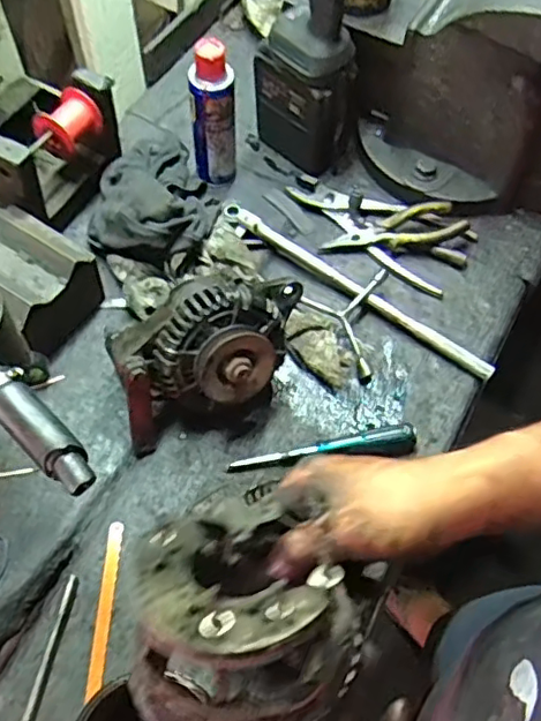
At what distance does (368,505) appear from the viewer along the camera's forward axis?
14.53 inches

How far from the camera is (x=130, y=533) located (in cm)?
64.5

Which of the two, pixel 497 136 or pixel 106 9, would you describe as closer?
pixel 497 136

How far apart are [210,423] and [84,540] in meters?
0.171

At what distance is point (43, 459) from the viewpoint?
429mm

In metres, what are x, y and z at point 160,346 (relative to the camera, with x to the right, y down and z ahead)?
(-0.101, -0.010, 0.625)

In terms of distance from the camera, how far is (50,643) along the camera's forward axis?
58.1 cm

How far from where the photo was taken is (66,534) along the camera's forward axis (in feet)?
2.106

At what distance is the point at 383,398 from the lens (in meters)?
0.732

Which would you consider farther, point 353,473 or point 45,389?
point 45,389

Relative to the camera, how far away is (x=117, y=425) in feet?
2.291

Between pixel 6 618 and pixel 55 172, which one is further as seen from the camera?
pixel 55 172

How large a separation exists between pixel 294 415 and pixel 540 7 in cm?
45.6

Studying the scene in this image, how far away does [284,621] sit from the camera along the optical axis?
0.973 ft

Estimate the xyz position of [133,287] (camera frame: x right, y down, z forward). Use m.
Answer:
(-0.149, -0.076, 0.744)

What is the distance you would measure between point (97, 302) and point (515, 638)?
1.851 feet

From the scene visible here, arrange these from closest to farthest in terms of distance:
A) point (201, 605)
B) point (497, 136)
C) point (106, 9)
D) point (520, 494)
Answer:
point (201, 605) < point (520, 494) < point (497, 136) < point (106, 9)

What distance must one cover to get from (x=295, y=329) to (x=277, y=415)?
0.099 meters

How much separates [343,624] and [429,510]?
8.1 cm

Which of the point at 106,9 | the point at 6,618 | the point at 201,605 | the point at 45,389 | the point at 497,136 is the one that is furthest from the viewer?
the point at 106,9

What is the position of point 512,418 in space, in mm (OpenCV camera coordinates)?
(737, 181, 1989)

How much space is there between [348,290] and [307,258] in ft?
0.211

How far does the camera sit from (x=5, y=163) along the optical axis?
2.278 ft
